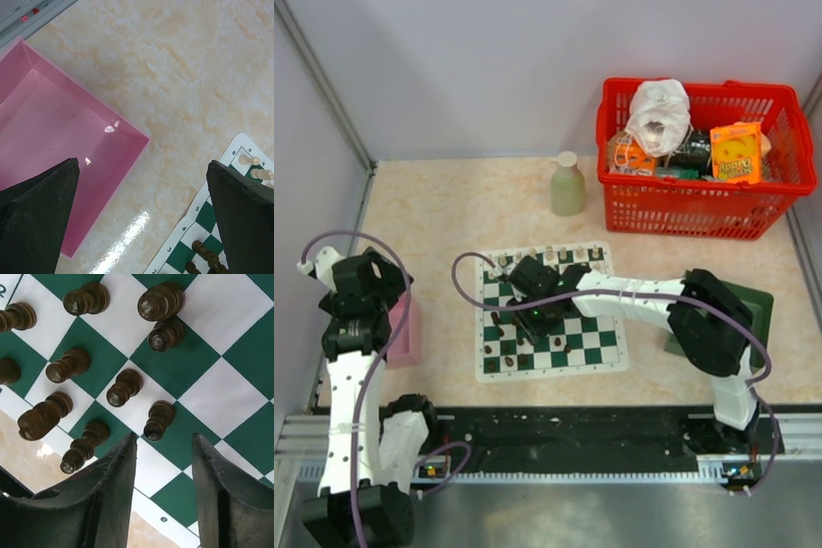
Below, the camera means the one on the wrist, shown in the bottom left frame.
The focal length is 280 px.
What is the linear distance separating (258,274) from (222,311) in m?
0.02

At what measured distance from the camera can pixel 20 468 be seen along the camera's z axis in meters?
0.24

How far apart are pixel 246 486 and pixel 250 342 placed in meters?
0.09

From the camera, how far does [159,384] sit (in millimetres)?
166

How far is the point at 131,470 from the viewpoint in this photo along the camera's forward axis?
0.406 feet

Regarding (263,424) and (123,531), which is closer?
(123,531)

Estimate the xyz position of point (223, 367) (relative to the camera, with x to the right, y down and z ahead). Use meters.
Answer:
(0.047, -0.024, 0.150)

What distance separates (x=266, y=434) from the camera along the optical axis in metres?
0.16

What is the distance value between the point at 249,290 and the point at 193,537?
176mm

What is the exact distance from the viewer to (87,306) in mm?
137

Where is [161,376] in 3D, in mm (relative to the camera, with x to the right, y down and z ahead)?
(14, -20, 163)

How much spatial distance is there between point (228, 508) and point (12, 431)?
194mm

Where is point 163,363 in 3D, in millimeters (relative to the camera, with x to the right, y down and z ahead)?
(15, -27, 159)

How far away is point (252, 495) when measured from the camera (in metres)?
0.07

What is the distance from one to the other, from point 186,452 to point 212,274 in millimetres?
105

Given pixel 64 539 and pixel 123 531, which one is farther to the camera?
pixel 123 531

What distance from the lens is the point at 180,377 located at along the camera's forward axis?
0.16 metres

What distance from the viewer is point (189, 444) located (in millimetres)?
178

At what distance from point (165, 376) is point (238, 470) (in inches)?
3.22

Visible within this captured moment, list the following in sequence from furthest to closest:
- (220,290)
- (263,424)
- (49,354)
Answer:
1. (49,354)
2. (263,424)
3. (220,290)

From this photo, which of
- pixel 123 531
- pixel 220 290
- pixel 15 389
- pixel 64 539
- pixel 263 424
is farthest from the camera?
pixel 15 389

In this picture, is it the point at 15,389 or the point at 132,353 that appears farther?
the point at 15,389

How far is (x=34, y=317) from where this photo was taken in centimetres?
16.9
